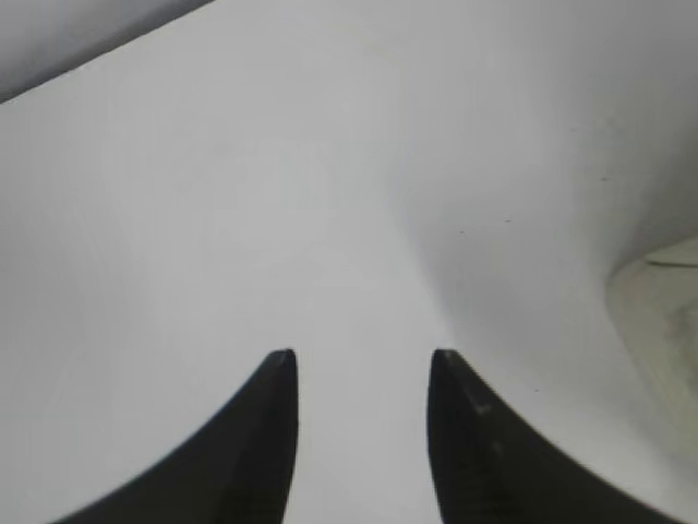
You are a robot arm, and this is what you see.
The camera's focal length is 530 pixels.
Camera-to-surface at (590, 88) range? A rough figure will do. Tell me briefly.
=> Roughly 35 centimetres from the viewpoint.
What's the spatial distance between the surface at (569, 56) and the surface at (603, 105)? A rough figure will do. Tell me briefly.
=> I'd say 4 centimetres.
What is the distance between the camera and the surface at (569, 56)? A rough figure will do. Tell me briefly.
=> That's 35 centimetres.
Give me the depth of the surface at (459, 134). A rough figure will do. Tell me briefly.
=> Roughly 36 centimetres.
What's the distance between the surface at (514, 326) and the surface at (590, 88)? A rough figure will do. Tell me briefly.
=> Around 16 centimetres.
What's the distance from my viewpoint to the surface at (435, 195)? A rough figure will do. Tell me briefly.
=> That's 36 centimetres.
